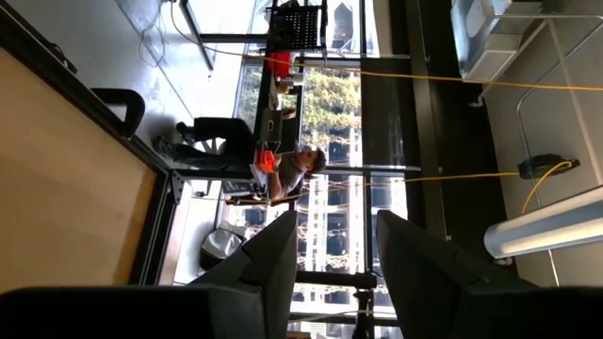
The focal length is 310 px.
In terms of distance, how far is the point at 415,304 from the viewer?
0.234 feet

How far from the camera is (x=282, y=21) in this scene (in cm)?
163.3

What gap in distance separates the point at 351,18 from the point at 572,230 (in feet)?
8.67

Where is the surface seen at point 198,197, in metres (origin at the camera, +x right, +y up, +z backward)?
(-0.710, -0.169, -2.057)

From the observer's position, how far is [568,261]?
1808 mm

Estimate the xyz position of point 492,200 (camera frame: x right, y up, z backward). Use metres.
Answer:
(1.467, -0.217, -2.352)

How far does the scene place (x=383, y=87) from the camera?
2848mm

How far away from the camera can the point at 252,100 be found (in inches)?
105.53

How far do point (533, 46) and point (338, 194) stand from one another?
1749mm

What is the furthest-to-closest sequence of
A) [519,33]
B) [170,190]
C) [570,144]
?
[519,33] > [570,144] > [170,190]

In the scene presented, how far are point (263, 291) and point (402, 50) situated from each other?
10.477 feet

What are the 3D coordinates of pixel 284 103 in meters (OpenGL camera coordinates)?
(-0.121, 0.430, -1.898)

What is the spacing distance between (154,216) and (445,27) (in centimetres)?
306.5

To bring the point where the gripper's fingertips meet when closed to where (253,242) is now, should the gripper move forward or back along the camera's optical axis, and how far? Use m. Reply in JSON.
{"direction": "back", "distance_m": 0.033}

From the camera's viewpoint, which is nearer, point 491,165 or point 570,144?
point 570,144

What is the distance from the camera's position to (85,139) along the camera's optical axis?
409mm

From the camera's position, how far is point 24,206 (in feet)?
1.09

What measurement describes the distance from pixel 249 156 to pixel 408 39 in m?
2.08

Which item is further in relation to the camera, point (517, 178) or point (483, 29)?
point (517, 178)

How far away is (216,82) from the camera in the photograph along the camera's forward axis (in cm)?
239.8

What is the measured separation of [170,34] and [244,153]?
0.80m

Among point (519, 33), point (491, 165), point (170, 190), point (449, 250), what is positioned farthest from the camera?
point (491, 165)

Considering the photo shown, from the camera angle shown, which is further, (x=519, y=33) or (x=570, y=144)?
(x=519, y=33)

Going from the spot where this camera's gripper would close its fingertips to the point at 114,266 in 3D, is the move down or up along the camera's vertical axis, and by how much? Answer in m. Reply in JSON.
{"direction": "down", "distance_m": 0.132}

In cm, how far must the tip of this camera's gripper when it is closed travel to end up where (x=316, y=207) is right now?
253.1

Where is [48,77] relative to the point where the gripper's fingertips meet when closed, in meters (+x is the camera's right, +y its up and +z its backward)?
(-0.303, 0.128, -0.236)

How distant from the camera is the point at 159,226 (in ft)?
1.97
